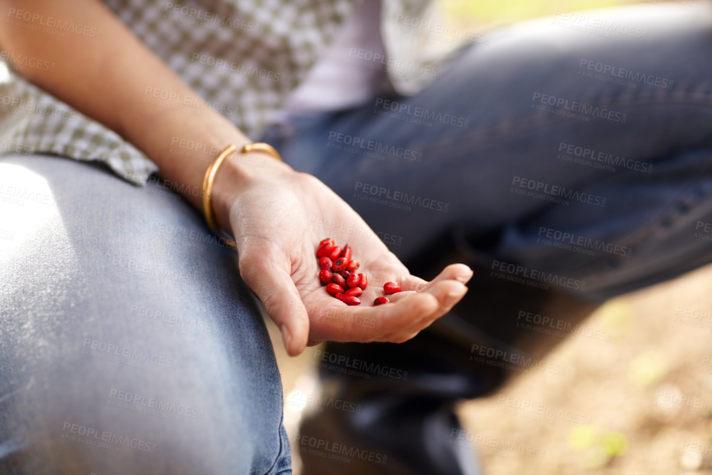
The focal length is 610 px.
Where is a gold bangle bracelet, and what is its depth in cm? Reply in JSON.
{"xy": [211, 179], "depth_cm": 40.4}
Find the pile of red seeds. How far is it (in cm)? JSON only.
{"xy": [345, 274], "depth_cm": 38.1}
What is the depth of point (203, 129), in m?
0.429
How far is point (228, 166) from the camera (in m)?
0.411
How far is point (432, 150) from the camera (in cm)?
49.3
